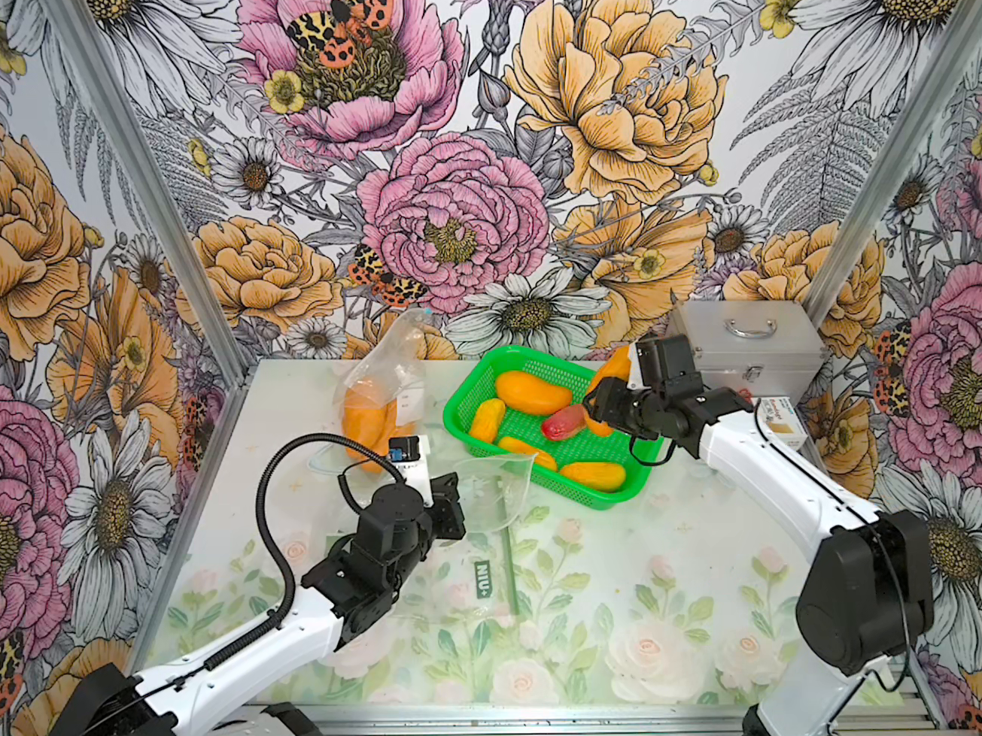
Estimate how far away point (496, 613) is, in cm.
89.6
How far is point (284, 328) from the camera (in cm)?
120.0
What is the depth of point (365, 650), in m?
0.862
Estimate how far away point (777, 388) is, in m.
1.141
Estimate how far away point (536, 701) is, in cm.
81.8
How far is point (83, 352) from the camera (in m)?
0.802
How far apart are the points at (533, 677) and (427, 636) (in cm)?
17.1
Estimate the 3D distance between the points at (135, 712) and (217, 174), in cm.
82.5
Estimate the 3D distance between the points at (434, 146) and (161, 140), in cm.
43.1
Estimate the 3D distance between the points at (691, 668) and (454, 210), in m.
0.834
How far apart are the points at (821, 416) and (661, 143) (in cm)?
63.4
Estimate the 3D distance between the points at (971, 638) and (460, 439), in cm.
80.2
